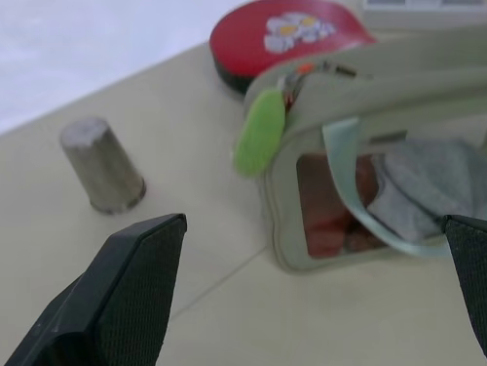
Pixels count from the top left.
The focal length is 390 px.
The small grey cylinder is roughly 5.1 cm across.
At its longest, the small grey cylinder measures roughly 10.0 cm.
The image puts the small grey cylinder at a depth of 36.7 cm.
